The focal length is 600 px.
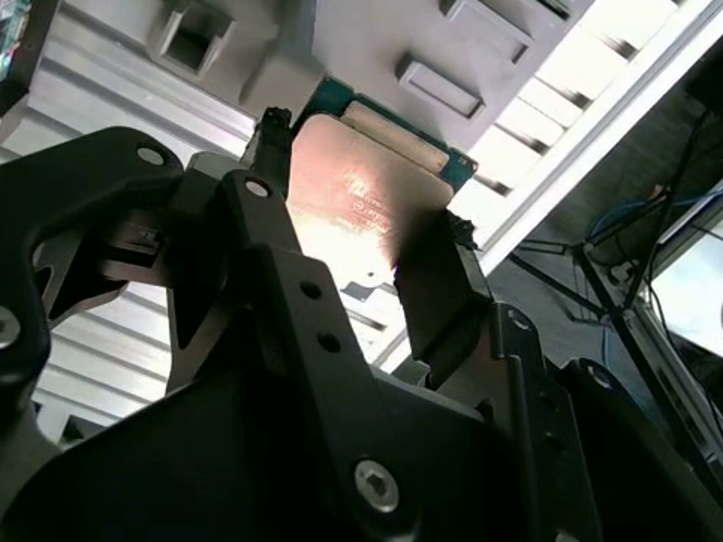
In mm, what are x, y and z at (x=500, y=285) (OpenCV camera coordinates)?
(369, 36, 1629)

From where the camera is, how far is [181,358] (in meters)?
0.10

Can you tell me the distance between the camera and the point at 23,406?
2.49 inches

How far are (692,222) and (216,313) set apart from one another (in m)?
1.45

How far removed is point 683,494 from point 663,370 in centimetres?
114.2

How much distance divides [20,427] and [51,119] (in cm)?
38.3

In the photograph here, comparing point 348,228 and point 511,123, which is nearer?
point 348,228

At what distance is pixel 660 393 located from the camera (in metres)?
1.08

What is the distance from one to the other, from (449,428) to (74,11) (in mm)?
364

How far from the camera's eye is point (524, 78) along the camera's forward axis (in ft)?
1.24

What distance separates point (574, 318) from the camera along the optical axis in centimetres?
171.8

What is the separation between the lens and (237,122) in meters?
0.39

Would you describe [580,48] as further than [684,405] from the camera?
No

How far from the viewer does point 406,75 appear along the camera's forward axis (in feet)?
1.18

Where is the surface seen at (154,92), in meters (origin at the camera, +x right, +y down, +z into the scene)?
(-0.136, -0.118, 0.376)

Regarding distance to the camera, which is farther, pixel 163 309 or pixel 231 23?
pixel 163 309

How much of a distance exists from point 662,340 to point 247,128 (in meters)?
1.03

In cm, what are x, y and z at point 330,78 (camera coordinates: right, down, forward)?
(-0.7, -4.3, 13.1)

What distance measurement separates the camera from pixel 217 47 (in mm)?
317

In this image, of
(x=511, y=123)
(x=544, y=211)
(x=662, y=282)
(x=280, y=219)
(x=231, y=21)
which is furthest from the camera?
(x=662, y=282)

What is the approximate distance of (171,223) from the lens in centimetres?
10.1

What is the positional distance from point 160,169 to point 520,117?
34.6 centimetres

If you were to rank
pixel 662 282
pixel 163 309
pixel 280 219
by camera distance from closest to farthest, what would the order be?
pixel 280 219 < pixel 163 309 < pixel 662 282
